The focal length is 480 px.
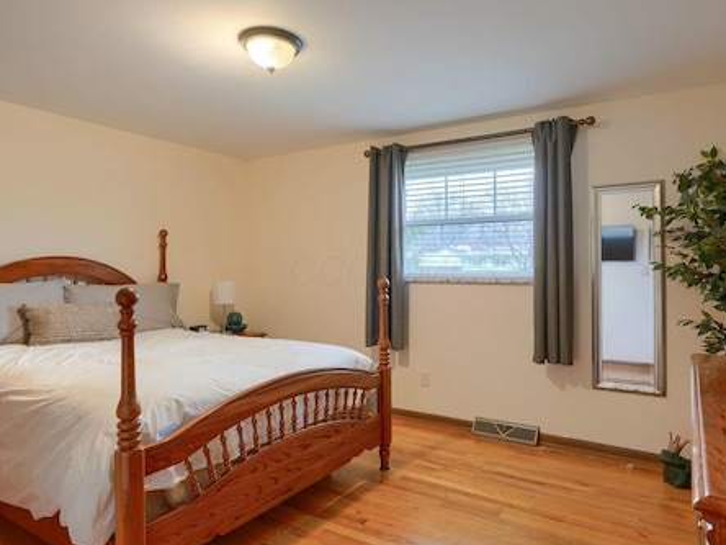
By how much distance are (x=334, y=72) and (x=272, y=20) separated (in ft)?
2.04

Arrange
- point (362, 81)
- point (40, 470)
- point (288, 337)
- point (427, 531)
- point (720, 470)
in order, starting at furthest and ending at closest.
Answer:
point (288, 337) → point (362, 81) → point (427, 531) → point (40, 470) → point (720, 470)

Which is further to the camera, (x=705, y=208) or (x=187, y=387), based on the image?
(x=705, y=208)

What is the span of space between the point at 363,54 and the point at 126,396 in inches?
77.6

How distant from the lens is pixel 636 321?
3025mm

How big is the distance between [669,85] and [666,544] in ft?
8.35

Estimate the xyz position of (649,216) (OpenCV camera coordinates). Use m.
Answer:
(1.69, -0.33, 2.69)

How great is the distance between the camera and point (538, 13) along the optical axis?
2.09 meters

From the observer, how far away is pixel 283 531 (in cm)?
232

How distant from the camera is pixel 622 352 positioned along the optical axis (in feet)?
10.1

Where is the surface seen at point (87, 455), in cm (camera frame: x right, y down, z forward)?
(-95, 64, 172)

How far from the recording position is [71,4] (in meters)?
2.12

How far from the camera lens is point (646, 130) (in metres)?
2.97

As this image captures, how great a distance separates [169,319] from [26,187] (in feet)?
4.39

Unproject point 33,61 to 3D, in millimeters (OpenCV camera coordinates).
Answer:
(-1784, -1150, 2707)

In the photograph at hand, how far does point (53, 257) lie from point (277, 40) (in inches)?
96.2

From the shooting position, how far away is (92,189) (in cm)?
386

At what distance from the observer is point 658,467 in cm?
290

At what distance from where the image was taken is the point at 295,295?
15.3 feet

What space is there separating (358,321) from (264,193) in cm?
173

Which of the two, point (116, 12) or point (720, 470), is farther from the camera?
point (116, 12)

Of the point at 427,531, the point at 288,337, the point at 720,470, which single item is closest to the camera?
the point at 720,470

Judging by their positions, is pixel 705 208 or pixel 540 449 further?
pixel 540 449
